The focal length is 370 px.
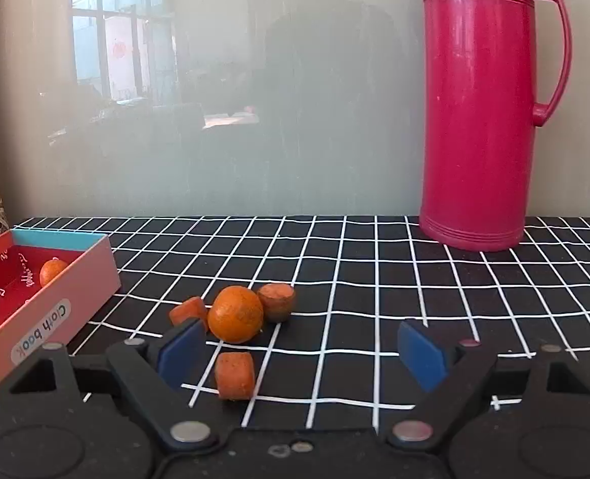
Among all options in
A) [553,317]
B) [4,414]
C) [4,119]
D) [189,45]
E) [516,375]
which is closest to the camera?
[4,414]

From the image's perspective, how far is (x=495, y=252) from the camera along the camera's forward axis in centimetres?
35.5

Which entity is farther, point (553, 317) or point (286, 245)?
point (286, 245)

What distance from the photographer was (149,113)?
48.9cm

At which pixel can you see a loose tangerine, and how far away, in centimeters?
(235, 314), 24.6 centimeters

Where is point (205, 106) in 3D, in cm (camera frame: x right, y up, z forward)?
(-12.1, 17.7, 47.4)

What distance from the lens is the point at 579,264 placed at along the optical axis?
1.025 ft

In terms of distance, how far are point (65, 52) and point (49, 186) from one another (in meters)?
0.240

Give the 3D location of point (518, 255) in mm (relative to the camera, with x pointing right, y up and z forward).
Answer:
(233, -18, 345)

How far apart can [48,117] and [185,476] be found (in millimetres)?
665

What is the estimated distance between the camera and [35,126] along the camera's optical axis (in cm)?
52.8

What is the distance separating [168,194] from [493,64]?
457 mm

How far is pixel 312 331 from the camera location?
0.272 meters

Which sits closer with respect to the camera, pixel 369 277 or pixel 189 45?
pixel 369 277

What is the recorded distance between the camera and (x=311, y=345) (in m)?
0.258

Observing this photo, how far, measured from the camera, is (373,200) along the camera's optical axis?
48.7 cm

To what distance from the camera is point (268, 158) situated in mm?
489

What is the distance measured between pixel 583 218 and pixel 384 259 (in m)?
0.322
